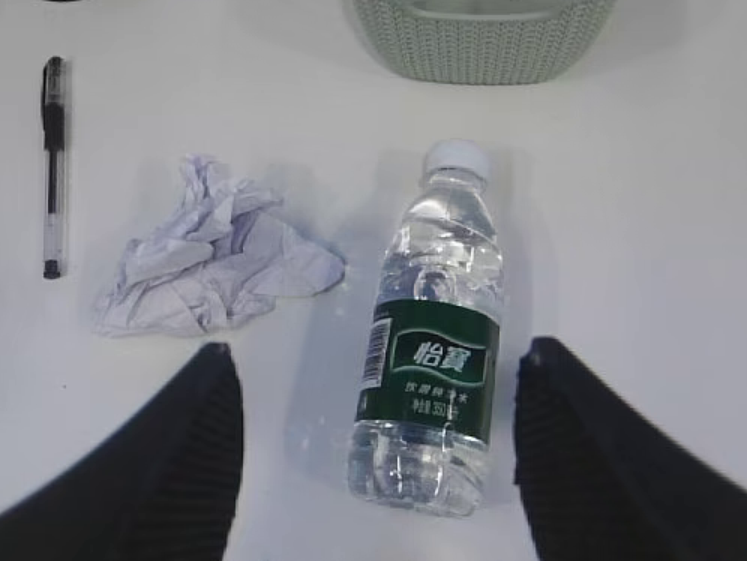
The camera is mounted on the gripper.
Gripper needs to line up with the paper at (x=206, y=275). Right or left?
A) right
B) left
B
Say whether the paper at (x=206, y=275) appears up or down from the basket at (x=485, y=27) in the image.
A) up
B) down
B
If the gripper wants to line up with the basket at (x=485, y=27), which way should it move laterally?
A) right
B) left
A
